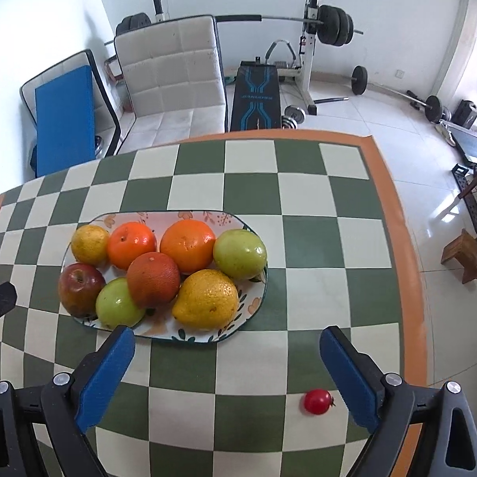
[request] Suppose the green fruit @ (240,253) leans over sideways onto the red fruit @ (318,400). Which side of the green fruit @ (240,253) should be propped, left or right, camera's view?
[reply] right
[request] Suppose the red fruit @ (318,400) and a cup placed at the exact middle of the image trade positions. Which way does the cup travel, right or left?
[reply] right
